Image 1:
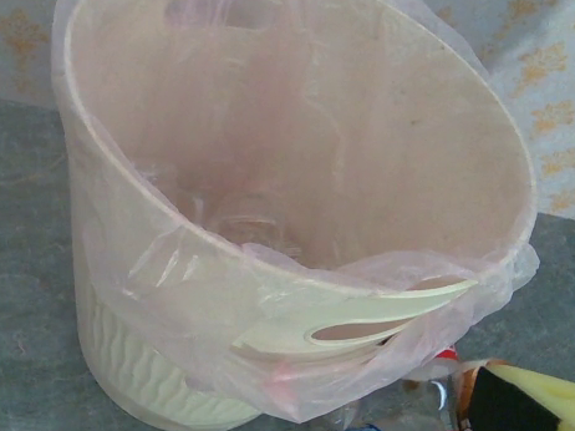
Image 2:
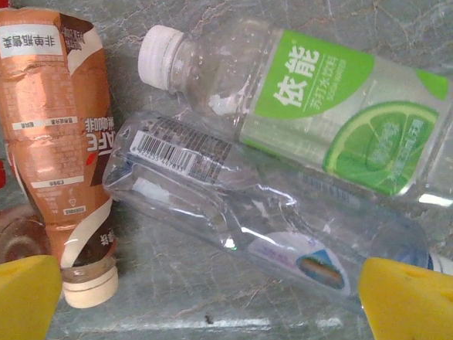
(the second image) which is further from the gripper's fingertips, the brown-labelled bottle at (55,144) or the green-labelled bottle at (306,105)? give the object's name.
The brown-labelled bottle
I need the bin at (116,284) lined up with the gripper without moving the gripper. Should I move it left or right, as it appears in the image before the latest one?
Right
